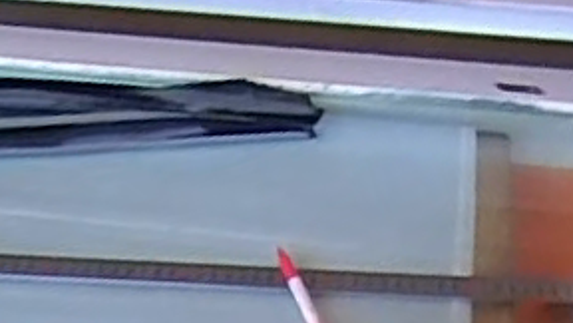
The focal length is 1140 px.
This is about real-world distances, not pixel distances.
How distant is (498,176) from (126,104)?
355 millimetres

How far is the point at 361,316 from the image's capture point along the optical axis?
0.769 m

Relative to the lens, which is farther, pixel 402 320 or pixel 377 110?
pixel 377 110

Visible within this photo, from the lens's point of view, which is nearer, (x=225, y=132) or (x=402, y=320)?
(x=402, y=320)

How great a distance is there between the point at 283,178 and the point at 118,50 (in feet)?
0.799

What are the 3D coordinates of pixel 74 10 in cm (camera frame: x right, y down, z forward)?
(-21.6, -15.4, 118.1)

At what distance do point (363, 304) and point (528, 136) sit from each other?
364mm

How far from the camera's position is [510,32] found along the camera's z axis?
109.1 cm

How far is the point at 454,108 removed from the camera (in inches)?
42.28

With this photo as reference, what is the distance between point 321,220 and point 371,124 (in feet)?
0.353

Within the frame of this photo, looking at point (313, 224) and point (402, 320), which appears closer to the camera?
point (402, 320)

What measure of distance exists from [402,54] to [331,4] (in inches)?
4.89

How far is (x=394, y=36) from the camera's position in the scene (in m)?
1.170

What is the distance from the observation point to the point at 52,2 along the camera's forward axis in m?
1.173

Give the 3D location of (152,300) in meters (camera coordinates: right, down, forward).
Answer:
(-0.091, 0.095, 0.791)

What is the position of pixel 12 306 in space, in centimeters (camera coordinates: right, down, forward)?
(-18.3, 9.7, 78.3)

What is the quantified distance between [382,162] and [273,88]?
13.1cm

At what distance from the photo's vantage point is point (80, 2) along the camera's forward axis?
1161mm

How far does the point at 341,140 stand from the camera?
1.030 metres

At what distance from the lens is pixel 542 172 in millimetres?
1071

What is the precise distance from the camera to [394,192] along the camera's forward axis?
107.6 centimetres
